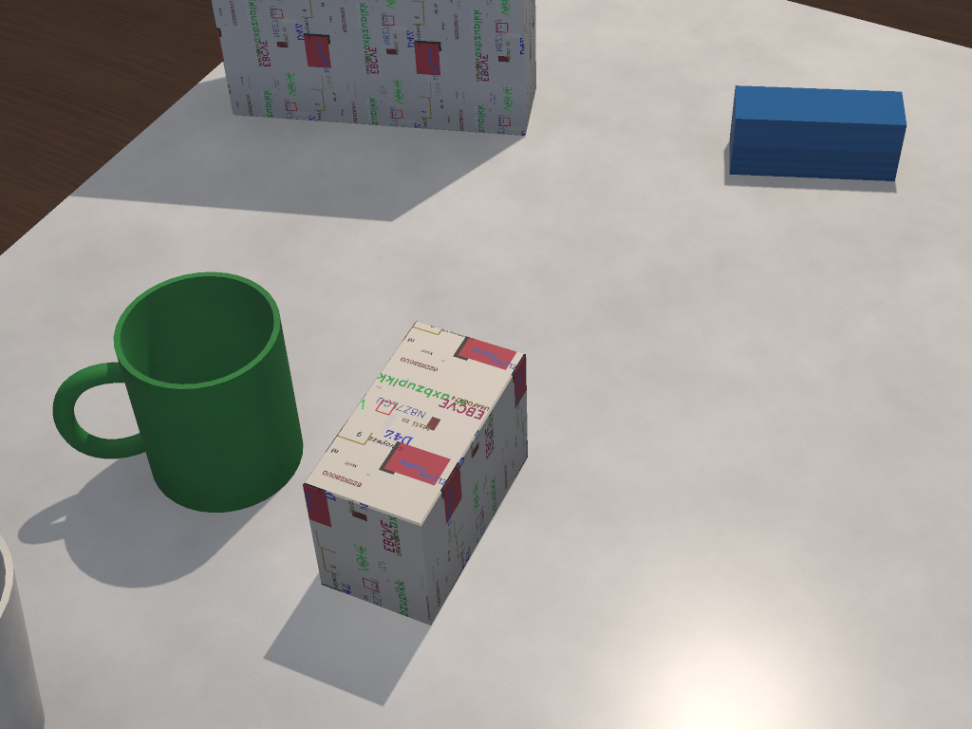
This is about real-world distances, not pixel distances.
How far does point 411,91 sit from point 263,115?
4.02 inches

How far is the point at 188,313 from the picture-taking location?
0.736 m

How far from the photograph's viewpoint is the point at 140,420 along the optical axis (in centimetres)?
70.7

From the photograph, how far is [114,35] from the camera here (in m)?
2.257

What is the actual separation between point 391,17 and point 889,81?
32.7cm

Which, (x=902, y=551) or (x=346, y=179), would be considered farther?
(x=346, y=179)

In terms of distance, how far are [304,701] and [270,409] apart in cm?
13.7

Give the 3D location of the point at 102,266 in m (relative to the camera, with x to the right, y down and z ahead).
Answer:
(-0.222, -0.057, 0.862)

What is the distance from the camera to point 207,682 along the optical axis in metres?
0.667

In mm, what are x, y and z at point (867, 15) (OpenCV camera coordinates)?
(570, -522, 2230)

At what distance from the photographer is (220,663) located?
67.3 centimetres

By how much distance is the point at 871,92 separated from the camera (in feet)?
2.906

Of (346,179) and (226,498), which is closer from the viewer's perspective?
(226,498)

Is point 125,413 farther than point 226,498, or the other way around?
point 125,413

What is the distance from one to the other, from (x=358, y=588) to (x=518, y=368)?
0.126 metres

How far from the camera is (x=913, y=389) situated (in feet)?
2.545

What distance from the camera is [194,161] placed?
927 mm

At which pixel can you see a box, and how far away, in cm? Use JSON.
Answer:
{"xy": [419, 471], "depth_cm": 65.0}
